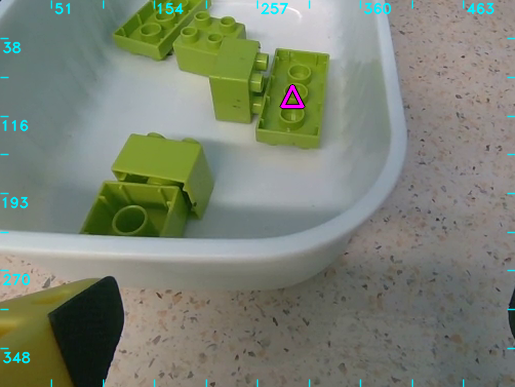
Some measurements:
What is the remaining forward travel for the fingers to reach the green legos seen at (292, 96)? Approx. 5.3 in.
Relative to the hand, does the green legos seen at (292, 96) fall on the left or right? Left.
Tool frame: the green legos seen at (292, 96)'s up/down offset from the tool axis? 0.1 in up.
